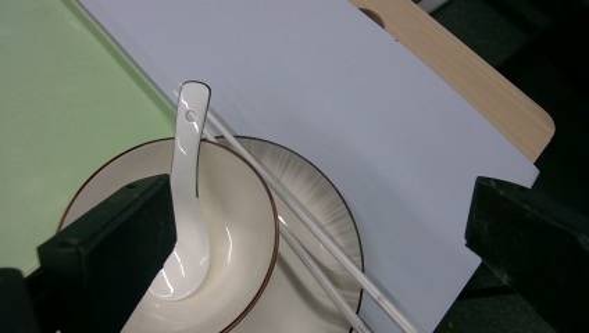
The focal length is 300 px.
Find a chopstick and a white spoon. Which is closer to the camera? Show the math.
Chopstick: at (310, 221), depth: about 22.3 cm
White spoon: at (181, 276), depth: about 19.2 cm
Compare the depths: 19.2 < 22.3
Closer to the camera: white spoon
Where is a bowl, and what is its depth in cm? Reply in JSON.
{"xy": [238, 204], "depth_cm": 20.5}
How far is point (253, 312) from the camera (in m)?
0.210
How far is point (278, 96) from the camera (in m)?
0.284
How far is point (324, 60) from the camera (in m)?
0.307
